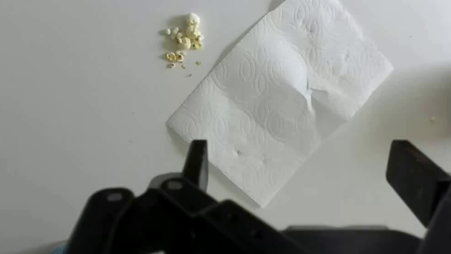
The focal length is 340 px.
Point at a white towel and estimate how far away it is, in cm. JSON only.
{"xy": [258, 87], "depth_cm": 44.8}
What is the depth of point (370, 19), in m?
0.46
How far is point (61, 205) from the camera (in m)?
0.43
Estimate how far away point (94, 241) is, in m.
0.09
